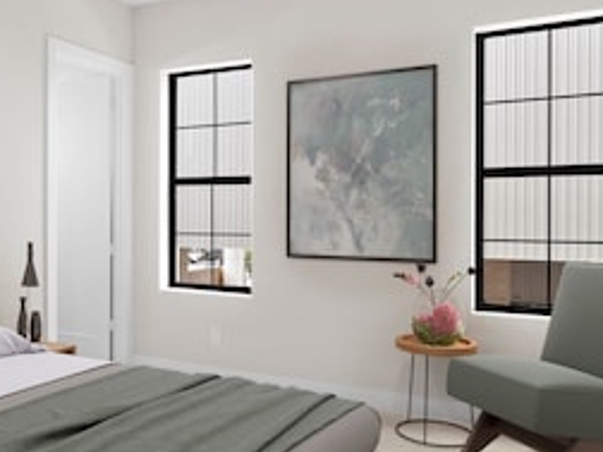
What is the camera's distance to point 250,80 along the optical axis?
5.00 m

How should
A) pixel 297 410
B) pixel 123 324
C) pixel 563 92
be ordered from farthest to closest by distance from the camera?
pixel 123 324
pixel 563 92
pixel 297 410

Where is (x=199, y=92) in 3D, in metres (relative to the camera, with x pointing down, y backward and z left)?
(-1.04, -5.19, 0.81)

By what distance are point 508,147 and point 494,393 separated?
5.32ft

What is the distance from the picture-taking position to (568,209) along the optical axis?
424cm

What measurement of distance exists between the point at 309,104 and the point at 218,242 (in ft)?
4.16

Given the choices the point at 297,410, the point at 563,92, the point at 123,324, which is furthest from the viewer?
the point at 123,324

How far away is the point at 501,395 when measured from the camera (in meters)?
3.35

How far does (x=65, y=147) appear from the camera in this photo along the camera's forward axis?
17.6 feet

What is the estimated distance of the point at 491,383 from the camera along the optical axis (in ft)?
11.1

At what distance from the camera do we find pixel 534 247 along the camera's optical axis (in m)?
4.31

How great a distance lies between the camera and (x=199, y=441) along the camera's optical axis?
2.04 m

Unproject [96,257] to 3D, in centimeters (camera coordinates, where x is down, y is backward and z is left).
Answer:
(25, -529, 166)

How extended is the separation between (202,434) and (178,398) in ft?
1.37

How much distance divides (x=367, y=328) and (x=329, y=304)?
300mm

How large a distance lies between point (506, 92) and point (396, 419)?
2117 millimetres

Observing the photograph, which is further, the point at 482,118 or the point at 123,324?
the point at 123,324

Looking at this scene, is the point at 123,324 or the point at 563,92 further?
the point at 123,324

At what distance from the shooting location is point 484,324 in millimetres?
4269

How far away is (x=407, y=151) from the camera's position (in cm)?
441

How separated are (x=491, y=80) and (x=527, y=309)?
1401mm

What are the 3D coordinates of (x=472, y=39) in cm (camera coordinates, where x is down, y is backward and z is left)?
(-113, -430, -100)
